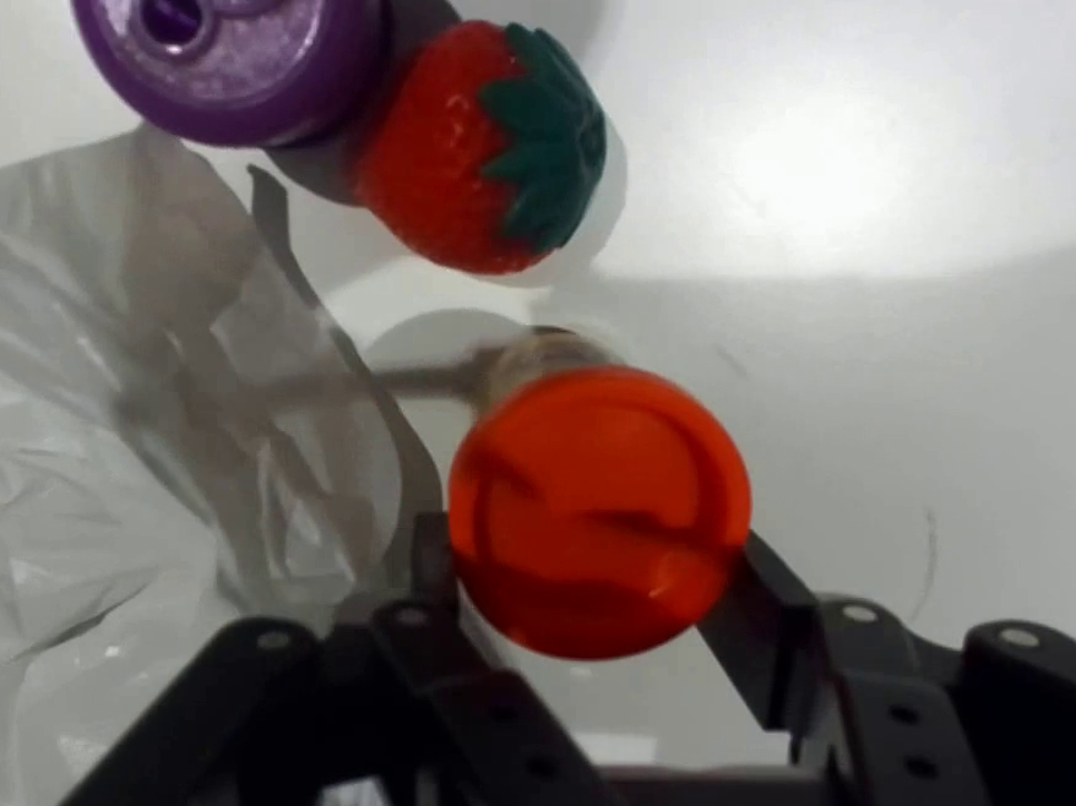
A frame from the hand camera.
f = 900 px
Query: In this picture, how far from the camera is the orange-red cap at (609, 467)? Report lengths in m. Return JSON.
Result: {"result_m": 0.144}
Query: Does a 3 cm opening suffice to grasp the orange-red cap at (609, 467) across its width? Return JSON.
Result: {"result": false}
